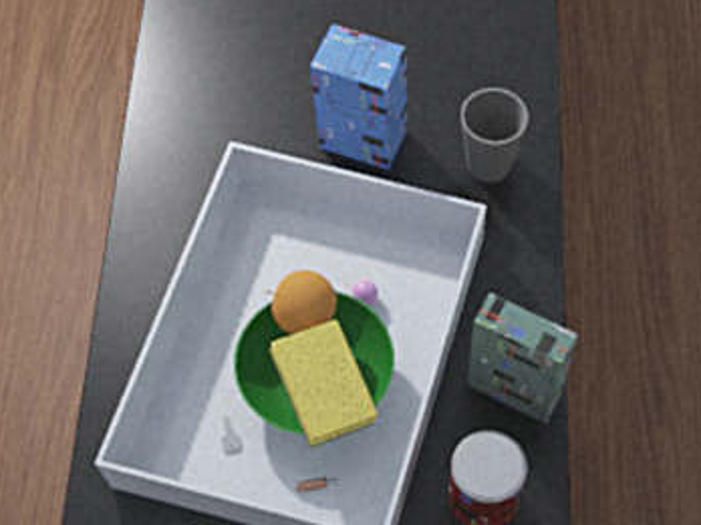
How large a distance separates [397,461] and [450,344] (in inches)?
5.83

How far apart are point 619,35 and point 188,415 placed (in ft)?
4.946

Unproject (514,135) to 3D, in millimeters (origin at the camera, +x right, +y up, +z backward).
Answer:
(194, 150, -1424)

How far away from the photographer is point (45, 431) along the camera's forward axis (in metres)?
2.113

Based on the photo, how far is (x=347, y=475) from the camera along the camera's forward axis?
4.189ft

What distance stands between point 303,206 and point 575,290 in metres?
0.898

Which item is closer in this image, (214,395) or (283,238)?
(214,395)

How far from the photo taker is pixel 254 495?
1271 mm

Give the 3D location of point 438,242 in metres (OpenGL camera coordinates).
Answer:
(0.102, 0.024, -1.409)

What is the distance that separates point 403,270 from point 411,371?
127 millimetres

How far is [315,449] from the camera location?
50.90 inches

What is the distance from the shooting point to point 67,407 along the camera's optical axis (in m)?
2.133

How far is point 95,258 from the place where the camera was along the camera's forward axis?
2.273 metres

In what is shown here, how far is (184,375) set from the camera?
1.342m

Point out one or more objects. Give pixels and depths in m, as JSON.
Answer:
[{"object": "box", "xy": [361, 95], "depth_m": 1.353}, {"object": "cup", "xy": [492, 123], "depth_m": 1.438}, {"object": "can", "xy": [486, 481], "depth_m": 1.155}]

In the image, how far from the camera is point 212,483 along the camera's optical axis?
50.40 inches
